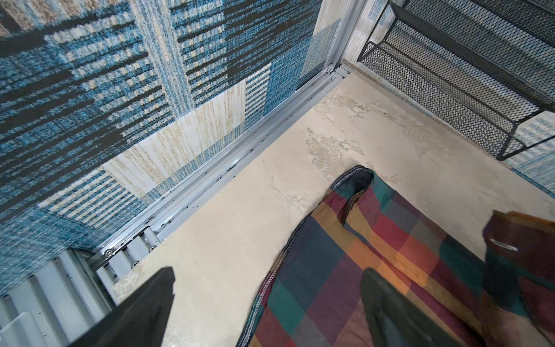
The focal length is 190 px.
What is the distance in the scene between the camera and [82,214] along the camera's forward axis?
0.273 metres

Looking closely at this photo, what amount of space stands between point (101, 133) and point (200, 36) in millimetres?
159

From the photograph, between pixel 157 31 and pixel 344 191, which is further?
pixel 344 191

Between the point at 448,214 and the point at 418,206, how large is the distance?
0.060 m

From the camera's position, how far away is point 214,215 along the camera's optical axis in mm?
334

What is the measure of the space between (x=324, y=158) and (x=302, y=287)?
23.3 centimetres

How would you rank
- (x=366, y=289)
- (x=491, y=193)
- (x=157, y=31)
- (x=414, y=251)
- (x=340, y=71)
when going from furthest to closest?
(x=340, y=71) > (x=491, y=193) > (x=414, y=251) > (x=157, y=31) > (x=366, y=289)

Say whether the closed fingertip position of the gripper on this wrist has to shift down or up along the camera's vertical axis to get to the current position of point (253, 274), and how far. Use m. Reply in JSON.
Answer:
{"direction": "down", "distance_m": 0.103}

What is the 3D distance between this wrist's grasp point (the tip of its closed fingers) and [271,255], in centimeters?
23.5

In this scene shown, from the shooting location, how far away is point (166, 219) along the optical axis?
344mm

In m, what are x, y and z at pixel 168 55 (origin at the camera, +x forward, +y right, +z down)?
(0.224, -0.114, -0.121)

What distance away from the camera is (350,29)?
0.521 m

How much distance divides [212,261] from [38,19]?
11.75 inches

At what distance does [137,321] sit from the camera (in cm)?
6.7

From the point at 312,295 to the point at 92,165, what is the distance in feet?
1.117

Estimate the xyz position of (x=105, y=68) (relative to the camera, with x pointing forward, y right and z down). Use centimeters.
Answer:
(18.7, -15.6, -9.0)

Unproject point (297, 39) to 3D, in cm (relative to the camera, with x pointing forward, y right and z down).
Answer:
(40.2, 6.3, -24.8)

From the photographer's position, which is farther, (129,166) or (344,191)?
(344,191)

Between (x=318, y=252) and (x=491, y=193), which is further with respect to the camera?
(x=491, y=193)

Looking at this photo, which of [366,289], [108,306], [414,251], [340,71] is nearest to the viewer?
[366,289]

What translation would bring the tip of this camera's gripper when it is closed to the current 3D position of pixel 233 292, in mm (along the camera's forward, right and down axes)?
(192, -49, 121)

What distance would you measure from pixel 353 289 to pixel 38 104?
42.3 cm

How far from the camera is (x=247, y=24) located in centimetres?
28.0

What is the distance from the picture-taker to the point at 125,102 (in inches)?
8.75

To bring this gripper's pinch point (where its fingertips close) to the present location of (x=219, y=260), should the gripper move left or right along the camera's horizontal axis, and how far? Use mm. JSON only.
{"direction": "left", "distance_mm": 72}

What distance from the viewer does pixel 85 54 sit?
0.557 feet

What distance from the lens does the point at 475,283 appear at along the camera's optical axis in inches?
12.14
